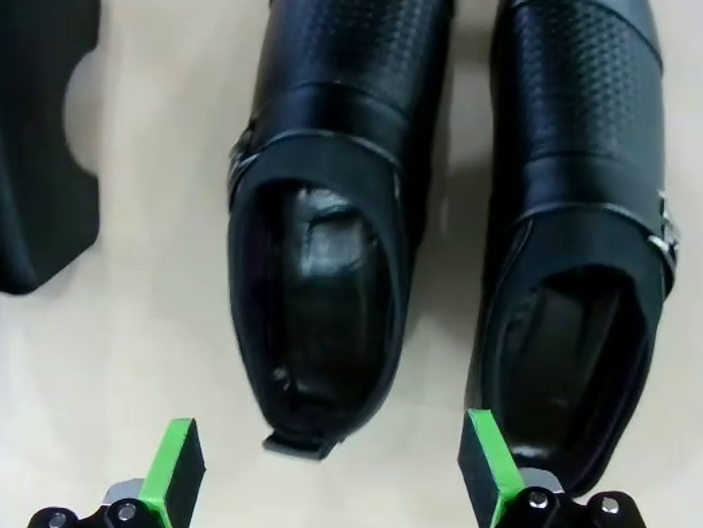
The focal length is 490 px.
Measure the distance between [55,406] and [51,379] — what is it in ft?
0.08

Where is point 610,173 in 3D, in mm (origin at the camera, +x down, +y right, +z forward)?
(-31, 88, 147)

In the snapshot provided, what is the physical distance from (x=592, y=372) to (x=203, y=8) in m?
0.26

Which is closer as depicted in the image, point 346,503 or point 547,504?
point 547,504

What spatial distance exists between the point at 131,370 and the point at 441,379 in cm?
20.3

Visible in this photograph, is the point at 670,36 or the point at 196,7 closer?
the point at 670,36

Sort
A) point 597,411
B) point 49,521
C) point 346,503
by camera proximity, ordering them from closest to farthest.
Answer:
point 49,521 < point 597,411 < point 346,503

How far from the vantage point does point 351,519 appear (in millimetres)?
301

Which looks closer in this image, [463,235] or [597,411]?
[597,411]

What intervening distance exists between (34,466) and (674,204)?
0.53 m

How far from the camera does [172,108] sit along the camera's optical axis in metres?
0.25

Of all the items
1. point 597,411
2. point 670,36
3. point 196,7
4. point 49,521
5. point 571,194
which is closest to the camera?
point 49,521

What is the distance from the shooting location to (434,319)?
0.26m

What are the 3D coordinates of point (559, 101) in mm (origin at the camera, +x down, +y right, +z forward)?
(-60, 77, 162)

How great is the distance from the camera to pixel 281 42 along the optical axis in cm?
17.8

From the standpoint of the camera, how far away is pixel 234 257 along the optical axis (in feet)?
0.58

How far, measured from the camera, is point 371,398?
17.6 centimetres

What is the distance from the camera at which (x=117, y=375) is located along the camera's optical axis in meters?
0.30

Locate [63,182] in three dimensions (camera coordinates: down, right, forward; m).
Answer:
(-0.048, -0.162, 0.240)

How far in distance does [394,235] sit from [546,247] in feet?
0.16

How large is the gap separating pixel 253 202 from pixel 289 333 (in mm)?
53

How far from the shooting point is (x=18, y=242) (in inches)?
8.36

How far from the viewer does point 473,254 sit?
0.24m
